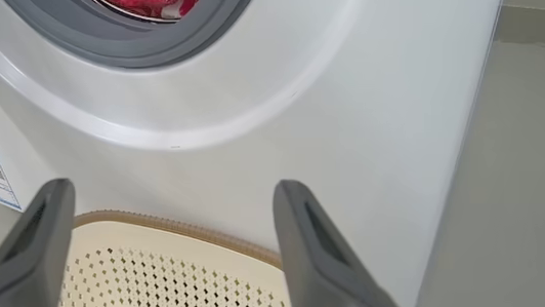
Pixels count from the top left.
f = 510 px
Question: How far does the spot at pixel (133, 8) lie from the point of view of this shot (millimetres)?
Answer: 490 millimetres.

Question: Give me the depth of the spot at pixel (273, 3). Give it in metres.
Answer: 0.364 metres.

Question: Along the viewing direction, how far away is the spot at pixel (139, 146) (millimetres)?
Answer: 488 millimetres.

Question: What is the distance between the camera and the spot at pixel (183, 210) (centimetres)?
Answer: 52.5 centimetres.

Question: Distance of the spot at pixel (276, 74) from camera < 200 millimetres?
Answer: No.

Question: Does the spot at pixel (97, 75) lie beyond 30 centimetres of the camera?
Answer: Yes.

